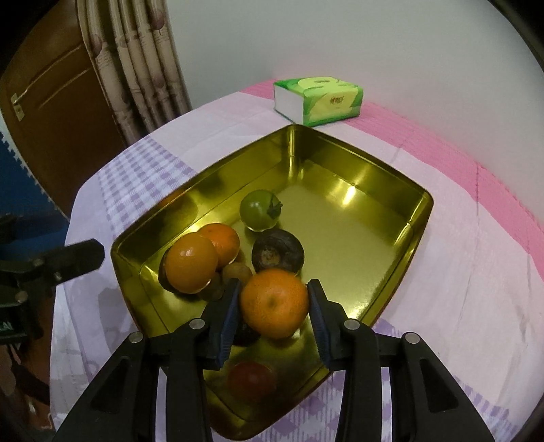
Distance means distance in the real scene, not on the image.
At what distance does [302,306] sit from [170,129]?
0.412 meters

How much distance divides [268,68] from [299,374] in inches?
27.37

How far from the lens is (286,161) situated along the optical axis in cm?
24.5

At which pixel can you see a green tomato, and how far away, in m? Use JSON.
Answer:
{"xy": [260, 208], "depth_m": 0.172}

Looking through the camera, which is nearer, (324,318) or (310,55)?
(324,318)

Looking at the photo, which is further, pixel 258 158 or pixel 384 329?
pixel 258 158

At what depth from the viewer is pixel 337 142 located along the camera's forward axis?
196 millimetres

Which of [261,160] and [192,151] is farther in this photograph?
[192,151]

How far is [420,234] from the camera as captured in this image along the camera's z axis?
129 mm

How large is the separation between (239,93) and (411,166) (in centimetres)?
42.3

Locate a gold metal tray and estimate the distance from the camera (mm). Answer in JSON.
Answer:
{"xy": [381, 180], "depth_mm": 182}

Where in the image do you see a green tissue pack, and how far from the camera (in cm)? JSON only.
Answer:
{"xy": [317, 98], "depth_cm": 26.5}

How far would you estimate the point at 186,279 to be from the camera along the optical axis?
0.119m

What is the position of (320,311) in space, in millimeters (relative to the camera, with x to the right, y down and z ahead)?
(22, 37, 87)

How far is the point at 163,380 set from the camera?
0.118 m

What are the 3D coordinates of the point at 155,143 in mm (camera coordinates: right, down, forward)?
(-218, -159, 323)

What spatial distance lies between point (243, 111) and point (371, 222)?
0.322 meters

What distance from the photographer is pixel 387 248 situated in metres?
0.172

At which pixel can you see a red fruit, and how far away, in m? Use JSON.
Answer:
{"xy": [252, 381], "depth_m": 0.101}

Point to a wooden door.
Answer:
(62, 112)

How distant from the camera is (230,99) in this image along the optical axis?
41.5cm

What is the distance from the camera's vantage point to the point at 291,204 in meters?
0.210
